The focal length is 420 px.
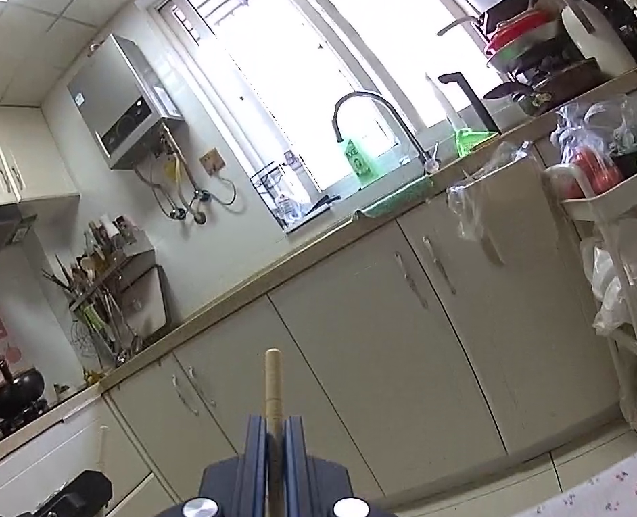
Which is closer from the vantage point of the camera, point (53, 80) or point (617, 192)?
point (617, 192)

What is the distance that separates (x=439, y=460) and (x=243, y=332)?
25.22 inches

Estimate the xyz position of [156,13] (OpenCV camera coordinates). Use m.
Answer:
(-0.759, -1.283, 1.731)

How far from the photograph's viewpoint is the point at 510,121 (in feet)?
4.13

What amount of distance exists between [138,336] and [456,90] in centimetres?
162.6

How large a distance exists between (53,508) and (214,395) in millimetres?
1083

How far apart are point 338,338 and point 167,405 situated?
619mm

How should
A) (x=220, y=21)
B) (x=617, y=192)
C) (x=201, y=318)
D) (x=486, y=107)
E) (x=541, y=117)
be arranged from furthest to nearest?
(x=220, y=21), (x=486, y=107), (x=201, y=318), (x=541, y=117), (x=617, y=192)

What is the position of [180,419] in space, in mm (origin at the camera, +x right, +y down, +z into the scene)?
(-437, 504, 1199)

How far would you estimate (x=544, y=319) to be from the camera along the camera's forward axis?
85.7 cm

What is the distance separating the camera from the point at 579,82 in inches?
30.75

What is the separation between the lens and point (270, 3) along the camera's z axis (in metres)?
1.63

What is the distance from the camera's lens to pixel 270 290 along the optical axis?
1.05 metres

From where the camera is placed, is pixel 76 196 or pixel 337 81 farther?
pixel 76 196

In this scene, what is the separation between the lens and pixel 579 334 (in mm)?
834

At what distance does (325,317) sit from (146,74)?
132.4 cm

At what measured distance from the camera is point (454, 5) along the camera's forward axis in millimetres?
1375

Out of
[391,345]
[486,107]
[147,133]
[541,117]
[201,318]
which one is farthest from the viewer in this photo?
[147,133]

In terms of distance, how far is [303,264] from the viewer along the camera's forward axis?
1012 millimetres

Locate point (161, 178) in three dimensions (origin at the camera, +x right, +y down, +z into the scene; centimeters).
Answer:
(-65.8, -36.3, 168.3)

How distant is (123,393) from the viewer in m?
1.25

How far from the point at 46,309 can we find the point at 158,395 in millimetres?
1054

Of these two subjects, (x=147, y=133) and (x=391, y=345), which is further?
(x=147, y=133)
